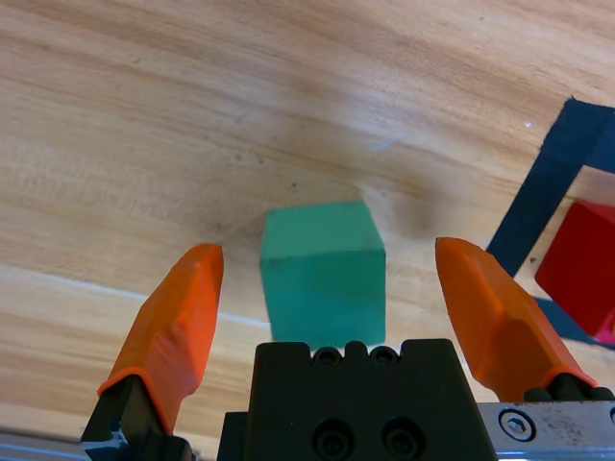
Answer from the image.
What's the camera's distance to point (54, 48)? Answer in cm. Just the number.
=> 12.6
what is distance between point (542, 440) and the green cube near (324, 271)
Answer in cm. Just the number.
=> 6.8
Distance of the green cube near (324, 271) from the lens? Answer in cm. Just the number.
=> 11.8
Straight-line distance, point (448, 134) to point (54, 48)? Answer in cm. Just the number.
=> 14.2
How far is point (128, 90) from me, looking through this camera? Answer in cm. Just the number.
=> 13.3
